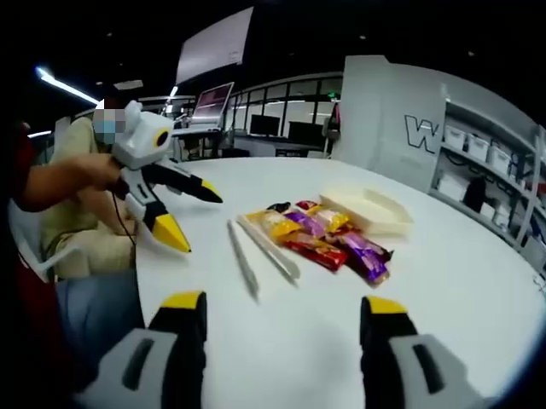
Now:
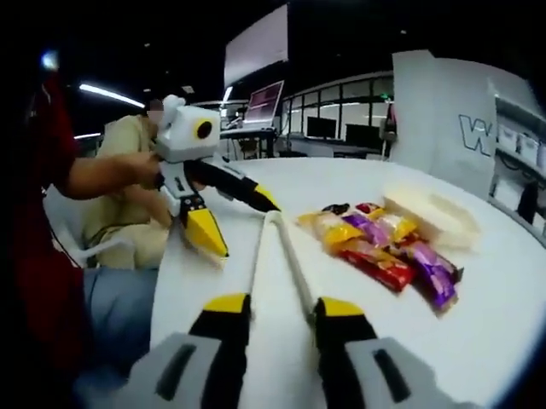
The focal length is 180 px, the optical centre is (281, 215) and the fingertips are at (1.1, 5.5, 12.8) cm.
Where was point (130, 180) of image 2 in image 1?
[84, 184]
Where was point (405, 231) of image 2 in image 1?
[339, 223]
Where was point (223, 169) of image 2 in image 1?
[174, 170]
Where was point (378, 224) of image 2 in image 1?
[315, 219]
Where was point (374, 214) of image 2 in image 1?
[312, 210]
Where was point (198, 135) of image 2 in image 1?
[157, 143]
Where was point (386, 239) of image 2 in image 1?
[322, 230]
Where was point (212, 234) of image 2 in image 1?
[176, 234]
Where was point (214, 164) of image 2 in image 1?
[166, 166]
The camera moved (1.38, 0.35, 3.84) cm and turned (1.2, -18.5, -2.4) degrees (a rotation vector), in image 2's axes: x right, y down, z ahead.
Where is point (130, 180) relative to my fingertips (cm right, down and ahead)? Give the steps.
Match in image 1: (84, 184)
Lens distortion: too large to triangulate
Depth ≈ 19.5 cm
Right of the camera ≈ -22.7 cm
Down from the camera ≈ -5.2 cm
Offset = (right, down, depth) - fingertips = (-22.7, -5.2, 19.5) - (1.1, 5.5, 12.8) = (-23.8, -10.7, 6.7) cm
Between the fingers? no
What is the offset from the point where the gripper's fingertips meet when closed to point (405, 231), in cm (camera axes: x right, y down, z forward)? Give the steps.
Match in image 1: (339, 223)
Lens distortion: too large to triangulate
Depth ≈ 17.9 cm
Right of the camera ≈ 15.0 cm
Down from the camera ≈ 2.0 cm
Offset = (right, down, depth) - fingertips = (15.0, 2.0, 17.9) - (1.1, 5.5, 12.8) = (13.9, -3.5, 5.1) cm
Between the fingers? no
